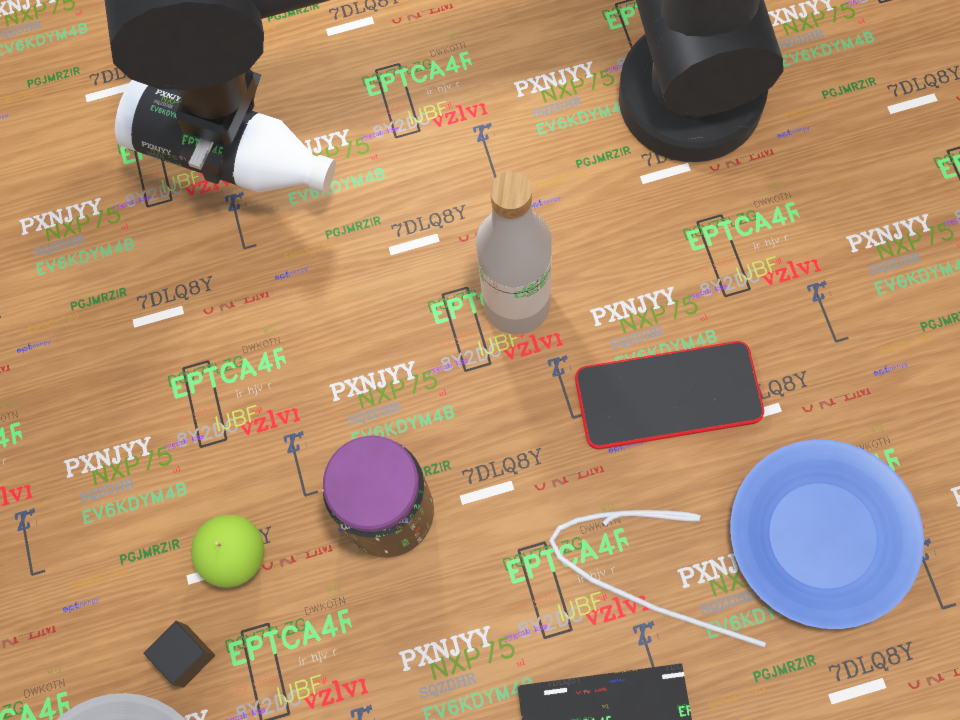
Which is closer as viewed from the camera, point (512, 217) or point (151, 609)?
point (512, 217)

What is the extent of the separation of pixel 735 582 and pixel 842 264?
0.303 meters

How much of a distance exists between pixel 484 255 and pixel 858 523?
15.16 inches

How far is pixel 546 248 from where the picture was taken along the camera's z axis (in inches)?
38.94

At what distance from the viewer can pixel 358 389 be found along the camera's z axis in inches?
43.80

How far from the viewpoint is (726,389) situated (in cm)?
108.8

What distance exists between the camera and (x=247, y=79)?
39.97 inches

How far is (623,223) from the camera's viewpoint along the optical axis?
1150 mm

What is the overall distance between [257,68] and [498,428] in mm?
429

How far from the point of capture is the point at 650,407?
108.7 centimetres

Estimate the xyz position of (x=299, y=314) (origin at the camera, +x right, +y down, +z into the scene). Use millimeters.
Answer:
(-162, -41, 1137)

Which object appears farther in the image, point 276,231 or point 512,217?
point 276,231

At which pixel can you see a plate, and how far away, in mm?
[827, 534], 1050 mm

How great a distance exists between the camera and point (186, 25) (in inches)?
32.52

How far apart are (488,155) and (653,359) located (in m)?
0.250

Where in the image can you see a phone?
[669,395]

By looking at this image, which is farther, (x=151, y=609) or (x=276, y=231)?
(x=276, y=231)

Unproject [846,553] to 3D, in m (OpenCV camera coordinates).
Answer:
(0.303, 0.160, 1.044)

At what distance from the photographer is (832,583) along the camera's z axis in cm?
103.7
